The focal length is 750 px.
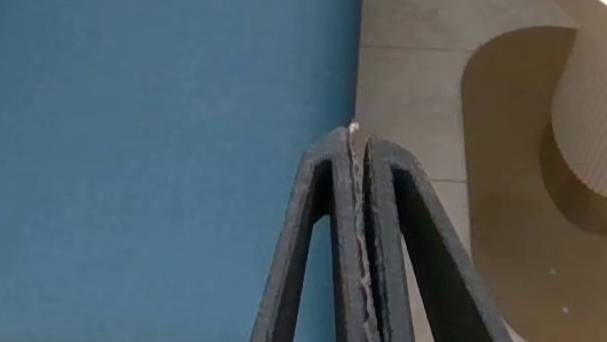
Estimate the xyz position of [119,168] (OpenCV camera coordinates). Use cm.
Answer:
(-15.7, -0.1, 63.2)

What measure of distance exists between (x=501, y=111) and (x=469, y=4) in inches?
11.70

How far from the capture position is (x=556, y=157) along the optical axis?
1140 millimetres

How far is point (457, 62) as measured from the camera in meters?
1.393

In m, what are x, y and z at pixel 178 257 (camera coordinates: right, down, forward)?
(-0.097, 0.068, 0.576)

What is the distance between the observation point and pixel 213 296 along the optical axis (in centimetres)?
55.5

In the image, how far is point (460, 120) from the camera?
1300 millimetres

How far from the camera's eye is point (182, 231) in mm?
590

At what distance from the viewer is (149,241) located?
0.585 meters

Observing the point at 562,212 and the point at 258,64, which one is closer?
the point at 258,64

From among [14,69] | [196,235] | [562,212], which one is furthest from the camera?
[562,212]

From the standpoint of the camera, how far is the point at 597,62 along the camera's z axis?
38.51 inches

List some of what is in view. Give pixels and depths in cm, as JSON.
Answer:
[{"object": "blue bench seat", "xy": [98, 52], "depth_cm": 73.1}]

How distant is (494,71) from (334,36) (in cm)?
70.7

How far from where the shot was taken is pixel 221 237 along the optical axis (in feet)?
1.928

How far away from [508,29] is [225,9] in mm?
837

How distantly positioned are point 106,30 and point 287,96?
20.7 centimetres

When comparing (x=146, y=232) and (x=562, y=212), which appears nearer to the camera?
(x=146, y=232)
